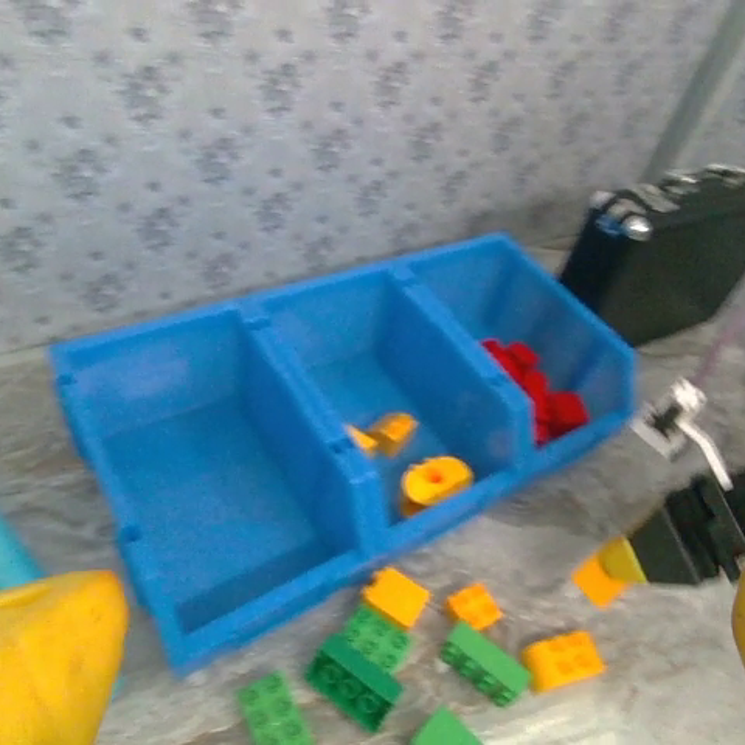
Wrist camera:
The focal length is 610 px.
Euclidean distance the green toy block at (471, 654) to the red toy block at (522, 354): 12.9 inches
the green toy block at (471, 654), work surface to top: 1.3 inches
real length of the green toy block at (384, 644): 1.8 inches
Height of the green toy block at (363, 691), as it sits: 1.5 inches
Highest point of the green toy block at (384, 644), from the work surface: 0.9 inches
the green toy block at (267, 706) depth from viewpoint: 15.7 inches
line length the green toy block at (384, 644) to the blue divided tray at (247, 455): 8.0 inches
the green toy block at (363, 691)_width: 1.4 inches
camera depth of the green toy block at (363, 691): 16.3 inches
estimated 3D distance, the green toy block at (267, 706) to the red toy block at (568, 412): 15.0 inches
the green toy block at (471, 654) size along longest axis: 2.4 inches
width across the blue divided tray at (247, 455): 9.8 inches
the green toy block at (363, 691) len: 2.4 inches
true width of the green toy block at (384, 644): 1.1 inches
